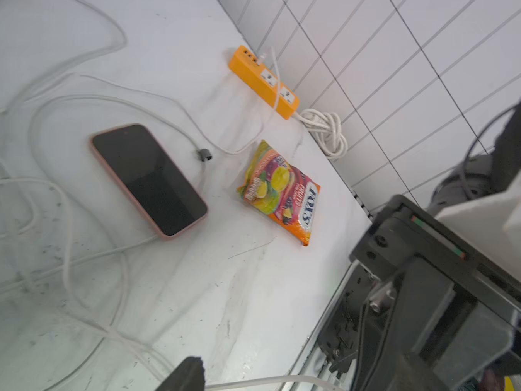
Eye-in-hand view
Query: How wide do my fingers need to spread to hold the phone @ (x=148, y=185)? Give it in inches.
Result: 2.7 in
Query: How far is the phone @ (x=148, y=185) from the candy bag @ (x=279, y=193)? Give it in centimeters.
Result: 19.6 cm
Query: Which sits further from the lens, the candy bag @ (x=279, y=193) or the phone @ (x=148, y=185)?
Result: the candy bag
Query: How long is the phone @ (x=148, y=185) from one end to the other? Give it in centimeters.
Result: 14.9 cm
